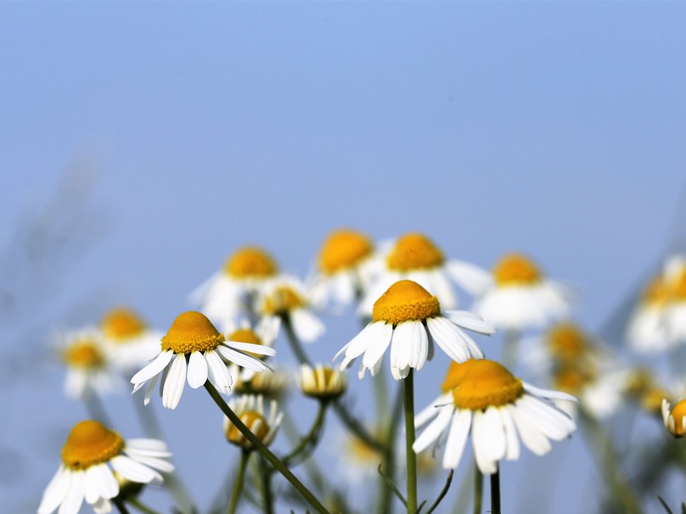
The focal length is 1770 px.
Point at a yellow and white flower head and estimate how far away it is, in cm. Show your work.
Position in the image: (497, 418)
Endpoints: (418, 436), (572, 399)
Size in pixels = sqrt((572 - 418)^2 + (436 - 399)^2) = 158 px
Real size ≈ 1.9 cm
Depth = focal length * real size / size in pixels = 1770 * 1.9 / 158 = 21.3 cm
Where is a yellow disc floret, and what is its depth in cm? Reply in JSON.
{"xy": [486, 387], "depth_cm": 21.1}
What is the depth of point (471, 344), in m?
0.222
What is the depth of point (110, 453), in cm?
23.9
